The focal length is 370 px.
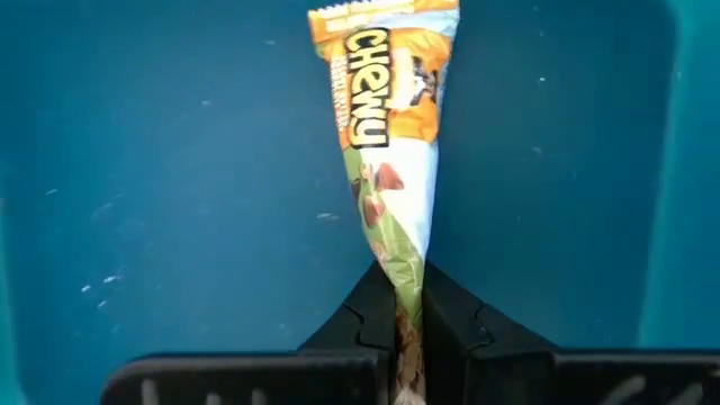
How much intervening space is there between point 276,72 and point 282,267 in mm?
69

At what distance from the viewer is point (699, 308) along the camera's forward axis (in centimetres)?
11.3

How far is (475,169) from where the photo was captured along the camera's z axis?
12.2cm

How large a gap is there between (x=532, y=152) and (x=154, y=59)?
136 mm

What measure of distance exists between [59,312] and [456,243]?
15.8 cm

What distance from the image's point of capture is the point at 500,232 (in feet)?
0.40

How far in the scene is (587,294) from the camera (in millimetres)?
121

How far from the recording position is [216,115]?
13.0cm

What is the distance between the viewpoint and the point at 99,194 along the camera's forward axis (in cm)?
13.9

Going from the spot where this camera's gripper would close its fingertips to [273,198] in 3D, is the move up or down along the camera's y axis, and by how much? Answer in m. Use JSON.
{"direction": "up", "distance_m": 0.022}

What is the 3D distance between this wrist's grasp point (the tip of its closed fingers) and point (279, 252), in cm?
4.7

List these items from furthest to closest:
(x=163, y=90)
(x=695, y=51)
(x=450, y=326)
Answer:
1. (x=163, y=90)
2. (x=695, y=51)
3. (x=450, y=326)

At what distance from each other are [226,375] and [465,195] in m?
0.10

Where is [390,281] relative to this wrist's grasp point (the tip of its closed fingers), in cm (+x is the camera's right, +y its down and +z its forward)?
(-0.3, -0.1, -2.2)

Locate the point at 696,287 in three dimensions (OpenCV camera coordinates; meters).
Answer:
(0.105, 0.025, 0.113)

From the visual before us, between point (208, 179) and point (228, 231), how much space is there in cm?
2.0

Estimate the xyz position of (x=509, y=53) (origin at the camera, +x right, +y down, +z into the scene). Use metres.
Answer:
(0.047, -0.049, 0.117)

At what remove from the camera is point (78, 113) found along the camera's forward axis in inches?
5.33

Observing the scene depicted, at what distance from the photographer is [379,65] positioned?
85 millimetres

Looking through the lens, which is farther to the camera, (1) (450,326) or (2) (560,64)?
(2) (560,64)

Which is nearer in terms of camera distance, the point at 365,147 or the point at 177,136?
the point at 365,147

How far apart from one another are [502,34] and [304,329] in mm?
122

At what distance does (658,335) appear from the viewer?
0.389 feet

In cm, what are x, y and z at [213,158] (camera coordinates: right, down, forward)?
(-5.5, -1.8, 13.2)

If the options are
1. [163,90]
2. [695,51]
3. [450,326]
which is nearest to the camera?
[450,326]

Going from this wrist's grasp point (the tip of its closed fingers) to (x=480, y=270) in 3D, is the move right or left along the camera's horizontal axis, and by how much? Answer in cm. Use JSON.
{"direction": "right", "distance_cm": 3.0}

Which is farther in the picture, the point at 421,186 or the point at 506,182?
the point at 506,182
